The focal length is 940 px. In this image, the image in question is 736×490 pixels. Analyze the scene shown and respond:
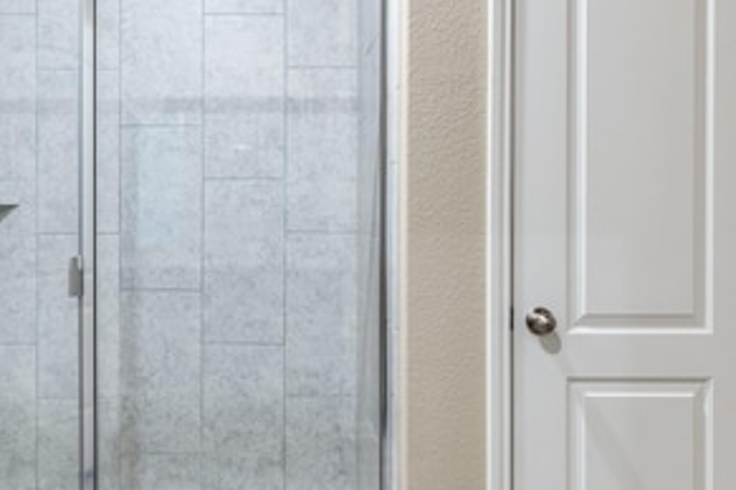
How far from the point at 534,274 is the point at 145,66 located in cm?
127

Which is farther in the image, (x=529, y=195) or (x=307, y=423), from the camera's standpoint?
(x=307, y=423)

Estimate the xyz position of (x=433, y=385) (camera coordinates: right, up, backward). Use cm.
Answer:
(16, -35, -236)

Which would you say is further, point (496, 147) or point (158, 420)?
point (158, 420)

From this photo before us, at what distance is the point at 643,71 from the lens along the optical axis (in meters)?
2.38

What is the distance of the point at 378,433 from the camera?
2.65 metres

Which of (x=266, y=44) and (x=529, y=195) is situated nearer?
(x=529, y=195)

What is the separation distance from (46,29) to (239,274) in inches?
37.7

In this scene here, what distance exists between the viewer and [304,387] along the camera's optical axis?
9.93 ft

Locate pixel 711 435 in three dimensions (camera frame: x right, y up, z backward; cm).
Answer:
(84, -47, -243)

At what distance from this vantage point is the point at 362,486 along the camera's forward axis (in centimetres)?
289

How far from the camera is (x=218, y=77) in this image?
2911 mm

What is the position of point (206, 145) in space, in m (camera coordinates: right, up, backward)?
(-0.50, 0.31, -2.86)

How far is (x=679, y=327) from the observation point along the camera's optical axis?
7.95 feet

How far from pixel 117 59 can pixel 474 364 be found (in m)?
1.30

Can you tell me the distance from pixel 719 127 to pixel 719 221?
230 millimetres

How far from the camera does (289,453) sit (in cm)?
303

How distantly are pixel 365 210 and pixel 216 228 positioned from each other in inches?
19.1

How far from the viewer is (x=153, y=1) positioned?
8.89ft

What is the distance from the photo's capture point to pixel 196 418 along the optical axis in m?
2.95

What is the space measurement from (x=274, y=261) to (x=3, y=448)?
98 centimetres
